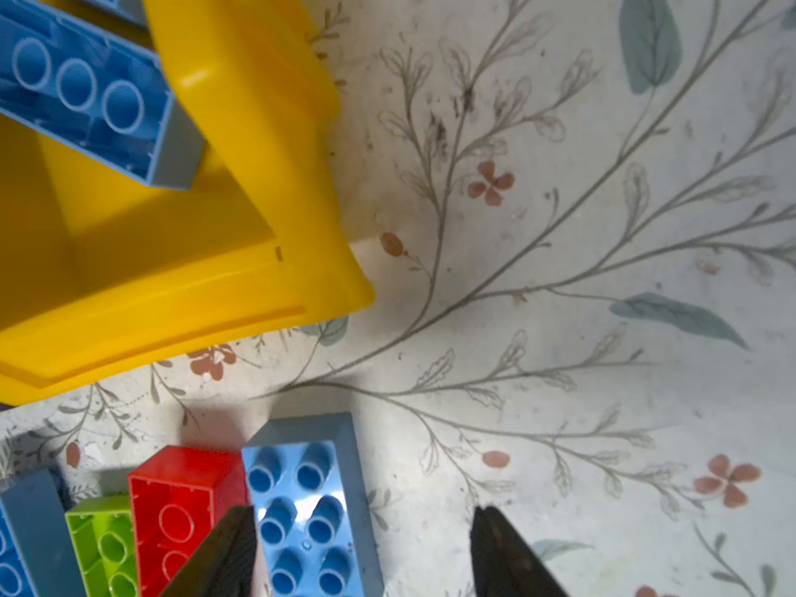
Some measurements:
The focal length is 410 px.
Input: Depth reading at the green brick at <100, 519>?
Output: The depth is 16.2 centimetres.
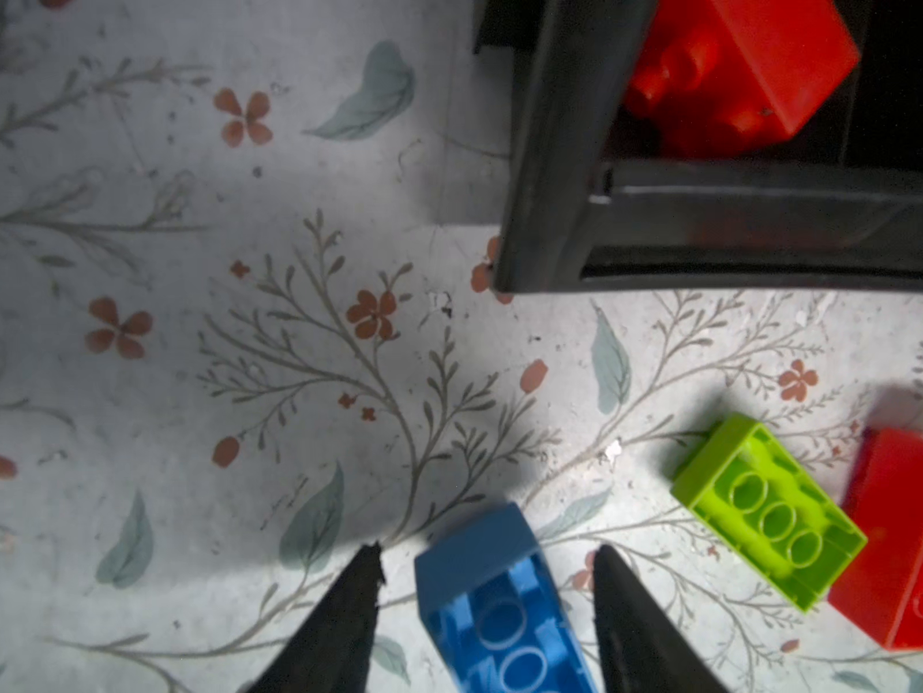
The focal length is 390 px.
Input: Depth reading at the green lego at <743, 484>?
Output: The depth is 12.1 centimetres.
